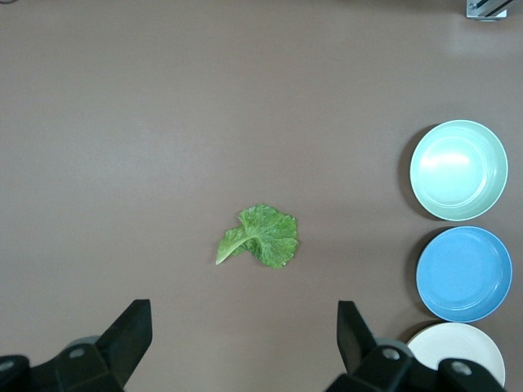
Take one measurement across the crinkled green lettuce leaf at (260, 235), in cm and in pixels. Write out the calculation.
Real size ≈ 14.5 cm
Edge pixels: (224, 232), (297, 238)
Apparent size = sqrt((297 - 224)^2 + (238 - 232)^2) = 73 px
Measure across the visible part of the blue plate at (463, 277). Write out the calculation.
Real size ≈ 19.9 cm
Edge pixels: (464, 226), (464, 322)
Apparent size = 322 - 226 = 96 px
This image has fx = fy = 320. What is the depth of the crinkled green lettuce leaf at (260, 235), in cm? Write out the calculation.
Depth = focal length * real size / apparent size = 320 * 14.5 / 73 = 63.6 cm
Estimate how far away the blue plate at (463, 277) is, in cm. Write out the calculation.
Depth = focal length * real size / apparent size = 320 * 19.9 / 96 = 66.3 cm
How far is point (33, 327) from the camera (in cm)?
63.3
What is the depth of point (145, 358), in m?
0.647
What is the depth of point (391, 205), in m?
0.645
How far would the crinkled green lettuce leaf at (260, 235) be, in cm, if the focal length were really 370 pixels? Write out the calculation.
Depth = focal length * real size / apparent size = 370 * 14.5 / 73 = 73.5 cm
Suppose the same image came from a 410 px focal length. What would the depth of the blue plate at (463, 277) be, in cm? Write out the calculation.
Depth = focal length * real size / apparent size = 410 * 19.9 / 96 = 85.0 cm
